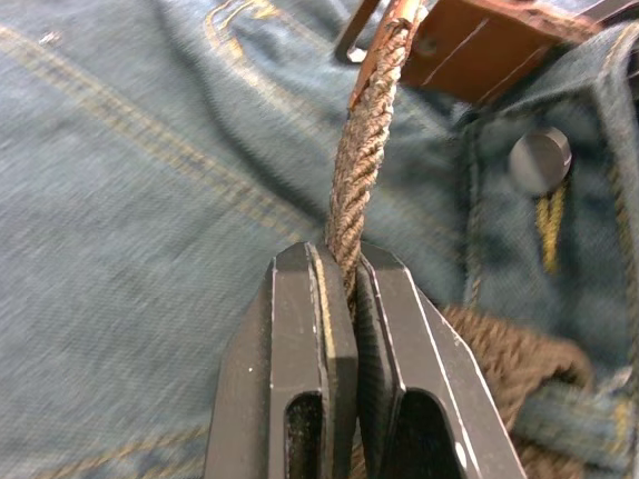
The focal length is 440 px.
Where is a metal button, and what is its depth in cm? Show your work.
Pixel: (540, 158)
Edge pixels: (531, 132), (551, 191)
Size in the image = √((551 − 531)² + (191 − 132)²) = 62 px
Physical size ≈ 1.7 cm
Depth = focal length × physical size / size in the image = 440 × 1.7 / 62 = 12.1 cm
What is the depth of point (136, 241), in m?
0.135
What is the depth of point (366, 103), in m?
0.087
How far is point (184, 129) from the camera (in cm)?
15.6
